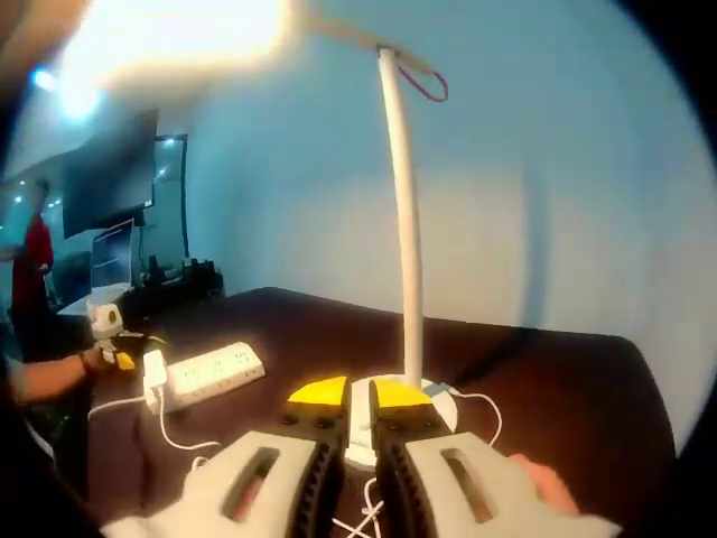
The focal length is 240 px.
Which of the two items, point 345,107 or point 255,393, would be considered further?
point 345,107

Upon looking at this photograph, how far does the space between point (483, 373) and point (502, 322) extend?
178 millimetres

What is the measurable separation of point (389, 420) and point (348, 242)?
1.950 ft

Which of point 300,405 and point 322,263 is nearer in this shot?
point 300,405

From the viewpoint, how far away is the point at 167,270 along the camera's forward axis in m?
1.38

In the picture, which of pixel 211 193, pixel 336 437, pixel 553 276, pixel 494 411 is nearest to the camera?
pixel 336 437

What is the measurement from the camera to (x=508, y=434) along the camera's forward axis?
0.16 metres

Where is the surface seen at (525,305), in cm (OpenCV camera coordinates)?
(31.9, 6.6, 37.2)

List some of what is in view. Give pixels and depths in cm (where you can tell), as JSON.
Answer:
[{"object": "strip", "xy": [215, 371], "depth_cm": 27.5}, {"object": "standing person", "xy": [31, 263]}, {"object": "pole", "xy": [403, 213], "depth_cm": 19.2}]

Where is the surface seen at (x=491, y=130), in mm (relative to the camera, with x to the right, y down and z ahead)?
(254, -273, 348)

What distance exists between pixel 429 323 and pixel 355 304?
25.7 centimetres

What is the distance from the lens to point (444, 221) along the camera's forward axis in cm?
45.2

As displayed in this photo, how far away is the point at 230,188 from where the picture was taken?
1.11m

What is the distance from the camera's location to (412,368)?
22.0cm

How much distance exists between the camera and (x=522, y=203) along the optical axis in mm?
344

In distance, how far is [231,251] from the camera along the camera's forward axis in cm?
121.1

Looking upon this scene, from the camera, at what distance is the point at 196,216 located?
5.547 feet

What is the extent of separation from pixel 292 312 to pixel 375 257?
0.26 m
